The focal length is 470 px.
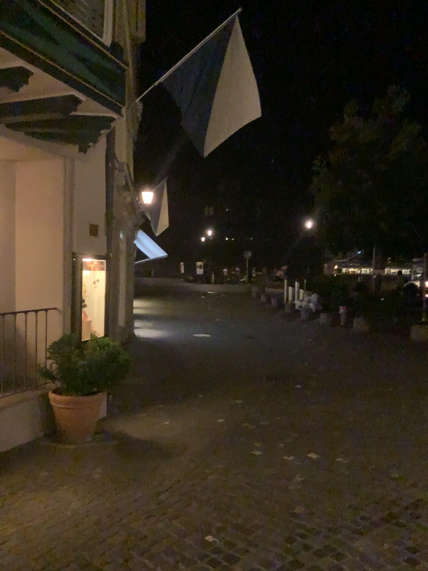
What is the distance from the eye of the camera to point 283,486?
12.4 ft

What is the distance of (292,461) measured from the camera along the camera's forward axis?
14.1 feet

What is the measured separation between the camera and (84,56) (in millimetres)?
3729

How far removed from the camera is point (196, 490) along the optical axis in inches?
144

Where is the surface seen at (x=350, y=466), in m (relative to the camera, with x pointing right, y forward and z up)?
(1.22, 4.22, -1.66)

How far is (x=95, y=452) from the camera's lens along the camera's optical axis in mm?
4375

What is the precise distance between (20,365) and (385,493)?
11.6ft

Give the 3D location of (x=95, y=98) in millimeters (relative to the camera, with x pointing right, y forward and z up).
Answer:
(-989, 3998, 1527)

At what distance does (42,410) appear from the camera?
15.9 feet

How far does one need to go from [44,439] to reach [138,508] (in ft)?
5.73

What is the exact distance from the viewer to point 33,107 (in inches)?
148

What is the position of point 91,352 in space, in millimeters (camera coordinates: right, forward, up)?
(-1203, 4684, -723)

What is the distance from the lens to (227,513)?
331 cm

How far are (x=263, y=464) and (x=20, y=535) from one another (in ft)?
6.84

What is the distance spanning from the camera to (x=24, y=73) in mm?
3365
